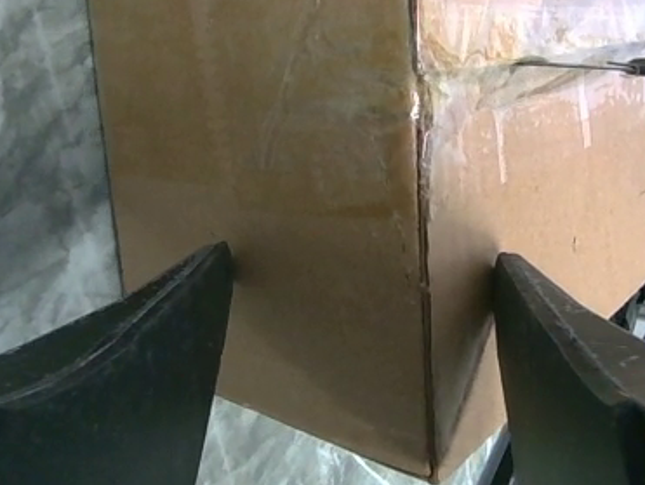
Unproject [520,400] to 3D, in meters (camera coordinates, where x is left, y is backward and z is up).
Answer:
(-0.032, -0.110, -0.026)

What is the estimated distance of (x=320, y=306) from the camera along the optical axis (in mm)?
140

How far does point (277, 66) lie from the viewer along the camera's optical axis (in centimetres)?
13.2

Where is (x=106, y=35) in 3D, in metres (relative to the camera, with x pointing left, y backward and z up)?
(0.053, -0.171, 0.052)

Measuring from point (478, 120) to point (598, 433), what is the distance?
7.5 cm

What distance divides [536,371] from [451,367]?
0.033 meters

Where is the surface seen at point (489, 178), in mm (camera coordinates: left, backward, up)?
(-34, -136, 13)

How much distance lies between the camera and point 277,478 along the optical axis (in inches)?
10.07

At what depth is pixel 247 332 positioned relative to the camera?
0.519 feet

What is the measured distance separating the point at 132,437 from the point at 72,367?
0.015 metres

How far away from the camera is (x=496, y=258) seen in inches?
5.65

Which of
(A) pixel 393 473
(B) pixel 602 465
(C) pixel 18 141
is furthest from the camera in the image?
(A) pixel 393 473

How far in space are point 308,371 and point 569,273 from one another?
0.077 meters

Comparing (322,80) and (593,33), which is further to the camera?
(593,33)

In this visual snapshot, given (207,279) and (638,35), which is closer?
(207,279)

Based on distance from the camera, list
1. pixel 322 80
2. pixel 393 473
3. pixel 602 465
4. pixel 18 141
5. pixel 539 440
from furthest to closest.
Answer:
pixel 393 473 > pixel 18 141 > pixel 322 80 > pixel 539 440 > pixel 602 465

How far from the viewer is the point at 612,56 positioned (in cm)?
18.4

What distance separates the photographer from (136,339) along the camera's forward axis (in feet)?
0.317

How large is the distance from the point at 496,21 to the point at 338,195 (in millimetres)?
48

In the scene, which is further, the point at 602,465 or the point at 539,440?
the point at 539,440

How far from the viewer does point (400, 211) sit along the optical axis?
0.396ft

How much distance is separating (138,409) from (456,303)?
0.205 ft

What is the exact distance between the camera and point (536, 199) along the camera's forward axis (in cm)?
15.5
